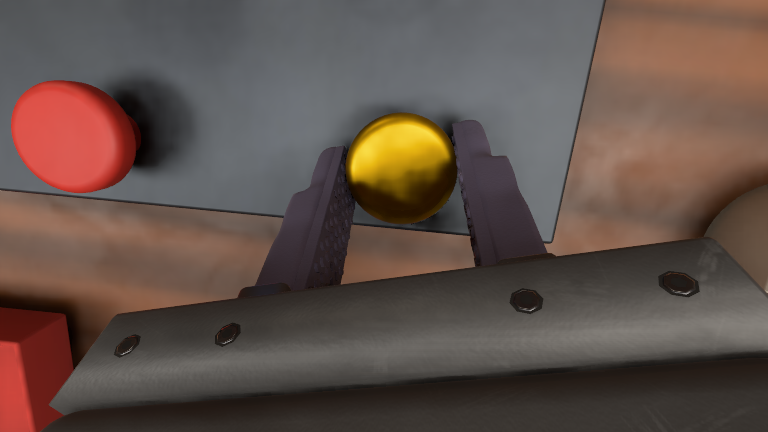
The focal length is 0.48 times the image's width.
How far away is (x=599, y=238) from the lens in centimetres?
19.5

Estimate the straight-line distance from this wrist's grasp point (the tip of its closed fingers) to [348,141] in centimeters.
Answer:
2.4

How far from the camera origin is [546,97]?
0.497 feet

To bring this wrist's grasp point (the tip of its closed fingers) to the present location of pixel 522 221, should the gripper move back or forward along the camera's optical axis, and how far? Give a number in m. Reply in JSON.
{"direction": "back", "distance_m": 0.061}

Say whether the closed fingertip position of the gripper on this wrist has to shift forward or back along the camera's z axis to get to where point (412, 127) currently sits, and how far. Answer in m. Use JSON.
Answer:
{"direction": "back", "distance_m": 0.022}

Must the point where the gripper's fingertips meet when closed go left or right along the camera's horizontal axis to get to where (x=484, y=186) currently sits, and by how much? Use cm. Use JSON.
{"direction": "right", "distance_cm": 2.0}

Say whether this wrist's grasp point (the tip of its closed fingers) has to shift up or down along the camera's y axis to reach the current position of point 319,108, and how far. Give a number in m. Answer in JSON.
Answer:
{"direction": "up", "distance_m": 0.020}

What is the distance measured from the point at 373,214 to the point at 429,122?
0.123 ft

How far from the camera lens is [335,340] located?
0.061 m

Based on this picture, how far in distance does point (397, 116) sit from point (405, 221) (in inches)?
1.45

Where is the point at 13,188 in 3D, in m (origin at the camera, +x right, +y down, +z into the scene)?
(-0.164, -0.012, 0.170)

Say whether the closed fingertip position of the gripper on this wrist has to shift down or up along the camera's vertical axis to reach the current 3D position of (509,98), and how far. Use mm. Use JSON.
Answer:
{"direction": "up", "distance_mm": 23}

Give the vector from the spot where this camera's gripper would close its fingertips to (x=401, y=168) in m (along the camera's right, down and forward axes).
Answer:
(-0.001, 0.007, -0.018)

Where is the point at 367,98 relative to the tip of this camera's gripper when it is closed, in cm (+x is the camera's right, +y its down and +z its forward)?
(-1.4, -2.4, 0.3)

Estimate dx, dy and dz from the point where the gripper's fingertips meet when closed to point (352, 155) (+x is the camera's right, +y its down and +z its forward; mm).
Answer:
(-18, 2, -18)

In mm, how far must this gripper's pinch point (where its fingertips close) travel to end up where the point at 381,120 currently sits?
24

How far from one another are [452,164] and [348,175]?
0.036 meters

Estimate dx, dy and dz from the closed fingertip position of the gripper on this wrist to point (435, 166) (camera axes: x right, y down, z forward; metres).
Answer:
(0.011, 0.006, -0.018)

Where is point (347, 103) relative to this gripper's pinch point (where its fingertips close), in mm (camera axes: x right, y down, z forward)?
(-22, -22, 4)

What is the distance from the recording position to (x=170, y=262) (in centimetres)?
20.7
